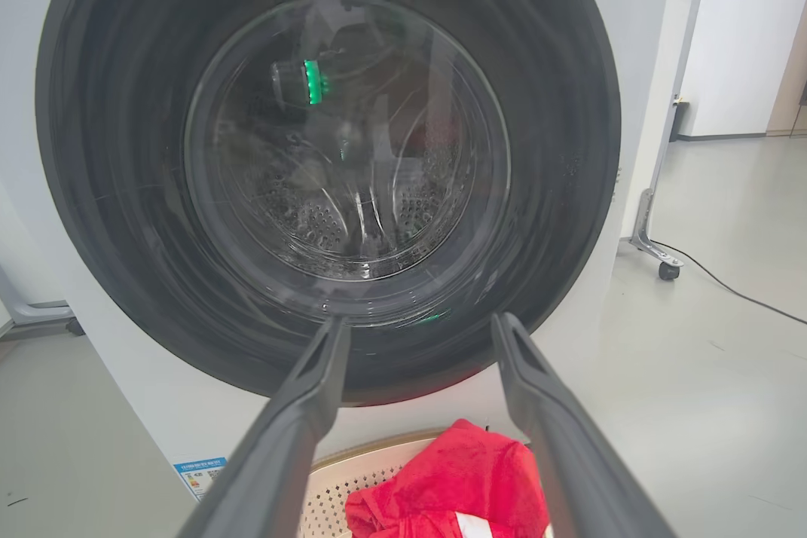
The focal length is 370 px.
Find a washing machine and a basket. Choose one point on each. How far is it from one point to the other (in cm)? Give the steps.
Washing machine: at (285, 160), depth ~ 32.8 cm
Basket: at (359, 469), depth ~ 43.1 cm
Offset across the image ~ 33.2 cm
Depth offset = 43.1 - 32.8 = 10.3 cm
Distance = sqrt(offset across the image**2 + depth offset**2) = sqrt(33.2**2 + 10.3**2) = 34.8 cm
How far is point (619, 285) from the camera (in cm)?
97.7
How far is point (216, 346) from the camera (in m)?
0.329
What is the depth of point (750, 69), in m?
2.325
